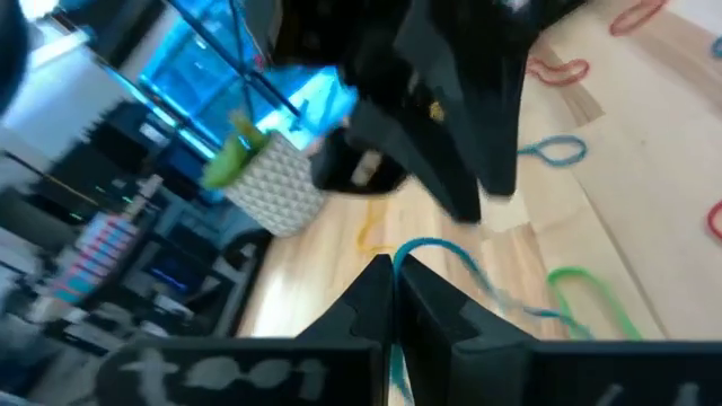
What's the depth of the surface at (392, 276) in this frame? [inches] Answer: Depth: 3.5 in.
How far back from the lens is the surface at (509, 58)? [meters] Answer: Depth: 0.150 m.
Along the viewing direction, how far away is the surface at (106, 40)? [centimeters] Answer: The camera is 352.3 cm from the surface at (106, 40).
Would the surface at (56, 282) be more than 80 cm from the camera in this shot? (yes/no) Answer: Yes
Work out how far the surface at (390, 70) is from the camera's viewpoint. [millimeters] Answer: Looks like 179 mm.
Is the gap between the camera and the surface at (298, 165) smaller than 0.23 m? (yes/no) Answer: No
